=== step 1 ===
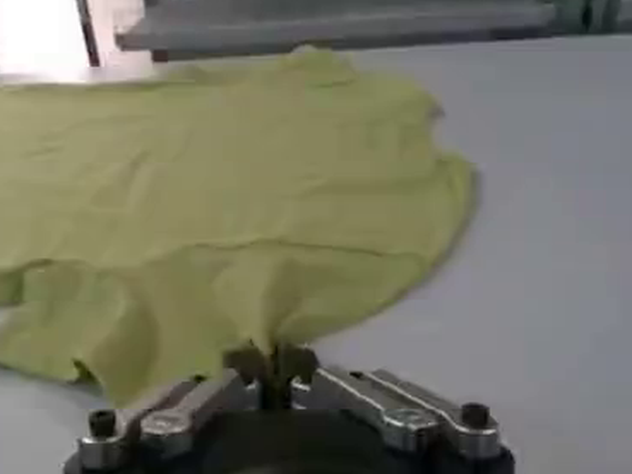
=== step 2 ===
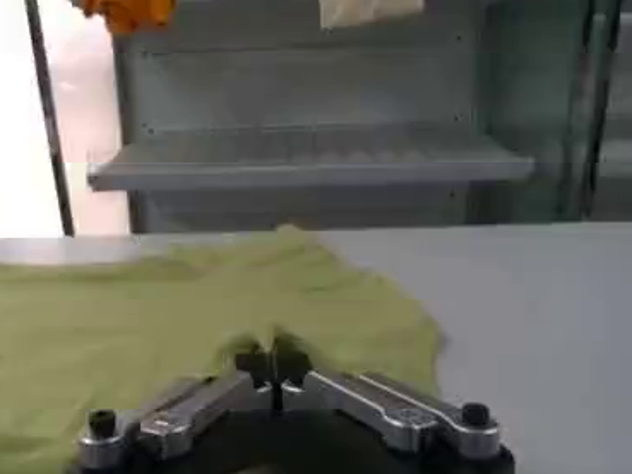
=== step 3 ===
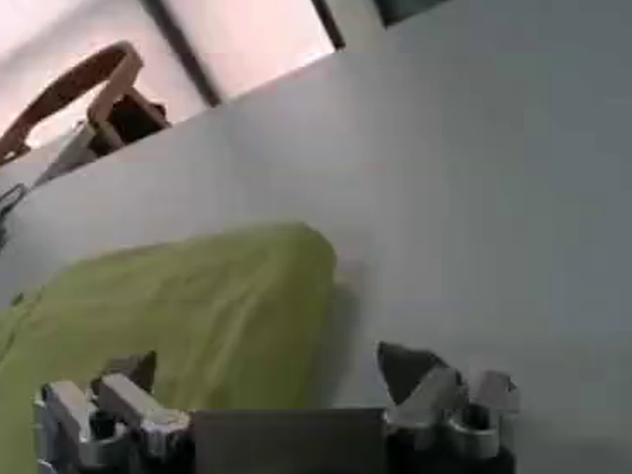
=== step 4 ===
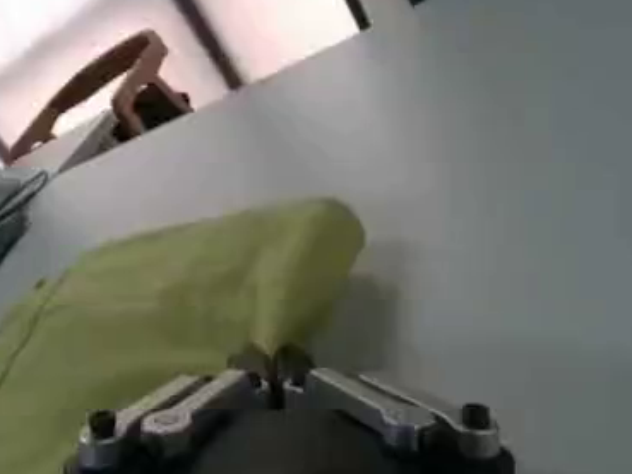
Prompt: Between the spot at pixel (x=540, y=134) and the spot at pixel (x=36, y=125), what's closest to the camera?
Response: spot at pixel (x=540, y=134)

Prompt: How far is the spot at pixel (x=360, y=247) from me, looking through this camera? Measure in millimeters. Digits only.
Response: 268

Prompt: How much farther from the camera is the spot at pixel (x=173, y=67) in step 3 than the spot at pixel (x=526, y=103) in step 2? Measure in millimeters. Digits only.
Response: 658

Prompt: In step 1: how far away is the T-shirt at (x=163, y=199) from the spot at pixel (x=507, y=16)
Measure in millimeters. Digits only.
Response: 1017

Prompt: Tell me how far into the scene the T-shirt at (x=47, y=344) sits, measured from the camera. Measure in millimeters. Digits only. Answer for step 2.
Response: 402

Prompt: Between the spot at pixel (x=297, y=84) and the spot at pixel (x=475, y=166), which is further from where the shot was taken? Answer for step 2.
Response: spot at pixel (x=297, y=84)

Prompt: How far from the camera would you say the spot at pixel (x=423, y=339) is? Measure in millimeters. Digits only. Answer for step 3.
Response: 233

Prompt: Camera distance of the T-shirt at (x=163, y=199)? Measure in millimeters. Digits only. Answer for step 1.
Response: 359

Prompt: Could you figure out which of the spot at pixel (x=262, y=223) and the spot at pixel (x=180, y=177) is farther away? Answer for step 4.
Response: spot at pixel (x=180, y=177)

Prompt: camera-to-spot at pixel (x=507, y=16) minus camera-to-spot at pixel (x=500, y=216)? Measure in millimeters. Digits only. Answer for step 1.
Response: 833

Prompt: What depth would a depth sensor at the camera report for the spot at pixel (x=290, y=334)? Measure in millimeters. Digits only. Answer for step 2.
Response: 392

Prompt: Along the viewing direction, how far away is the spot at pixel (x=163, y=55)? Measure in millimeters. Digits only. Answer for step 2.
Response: 1404

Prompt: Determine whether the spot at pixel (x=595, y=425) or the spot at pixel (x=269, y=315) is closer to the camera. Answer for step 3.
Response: spot at pixel (x=595, y=425)

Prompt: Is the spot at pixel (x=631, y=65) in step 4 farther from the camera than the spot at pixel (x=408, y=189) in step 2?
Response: nope

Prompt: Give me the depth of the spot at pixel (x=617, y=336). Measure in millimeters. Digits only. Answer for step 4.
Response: 184

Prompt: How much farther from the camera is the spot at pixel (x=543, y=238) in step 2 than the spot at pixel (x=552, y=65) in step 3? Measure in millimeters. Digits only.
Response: 252

